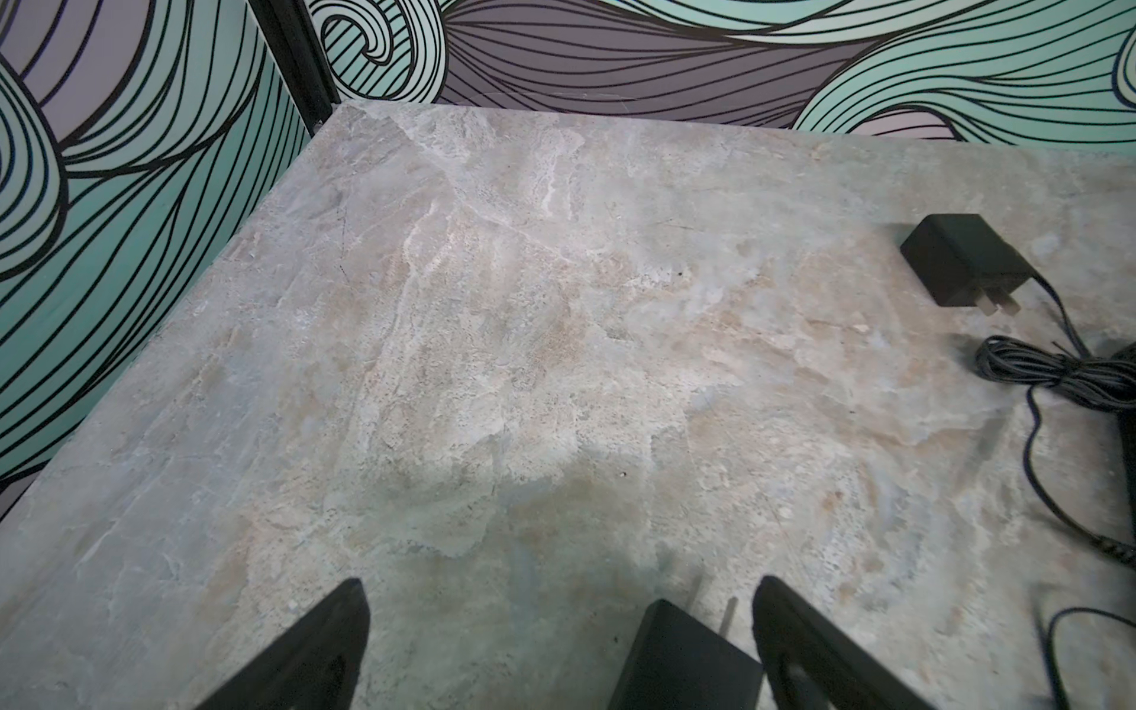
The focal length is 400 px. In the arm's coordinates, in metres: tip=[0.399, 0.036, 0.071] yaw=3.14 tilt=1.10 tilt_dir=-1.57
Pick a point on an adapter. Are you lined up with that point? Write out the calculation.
Adapter: at (968, 267)
Going straight down, the gripper lands at: (556, 624)
Error right in the picture ≈ 0.231 m
Error up in the picture ≈ 0.155 m
Picture right, in the arm's axes = (cos(yaw), sin(yaw)) = (cos(3.14), sin(3.14)) = (-1.000, 0.002)
Picture up, in the arm's axes = (-sin(yaw), cos(yaw)) = (-0.002, -1.000)
Move = error right × picture right + error up × picture up = 0.231 × (-1.000, 0.002) + 0.155 × (-0.002, -1.000) = (-0.231, -0.155) m
New position = tip + move = (0.399, 0.036) + (-0.231, -0.155) = (0.168, -0.119) m
Distance to move = √((-0.231)² + (-0.155)²) = 0.278 m
Lined up (within 0.02 m)? 0.278 ≥ 0.02, so no
